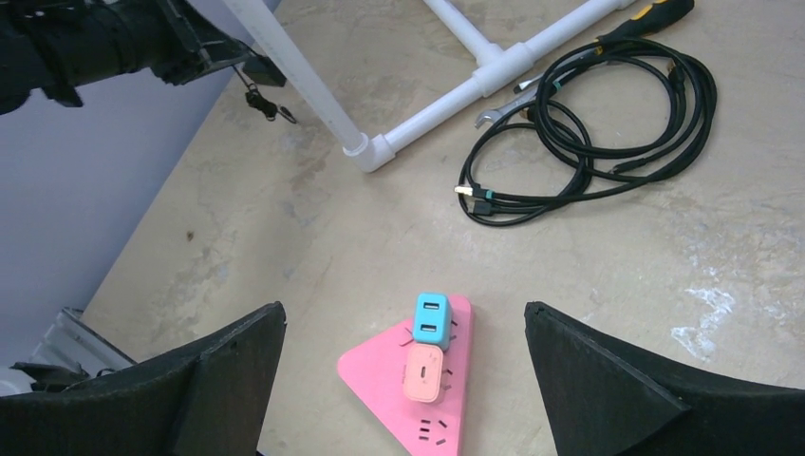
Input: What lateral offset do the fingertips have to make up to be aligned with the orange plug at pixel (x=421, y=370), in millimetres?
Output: Right 10 mm
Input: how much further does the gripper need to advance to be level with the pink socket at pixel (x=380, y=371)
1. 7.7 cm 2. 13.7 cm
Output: 1
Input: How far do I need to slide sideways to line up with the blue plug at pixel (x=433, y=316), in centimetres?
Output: Right 2.0 cm
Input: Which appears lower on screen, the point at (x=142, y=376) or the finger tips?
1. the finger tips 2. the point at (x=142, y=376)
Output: 2
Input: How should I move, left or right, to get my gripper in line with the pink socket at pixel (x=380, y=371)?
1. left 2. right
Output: 1
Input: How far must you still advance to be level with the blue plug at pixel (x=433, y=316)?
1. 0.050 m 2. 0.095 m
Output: 2
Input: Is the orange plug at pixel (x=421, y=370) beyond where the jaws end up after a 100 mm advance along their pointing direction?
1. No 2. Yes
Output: 1
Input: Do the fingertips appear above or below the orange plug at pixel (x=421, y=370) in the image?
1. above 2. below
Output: 1
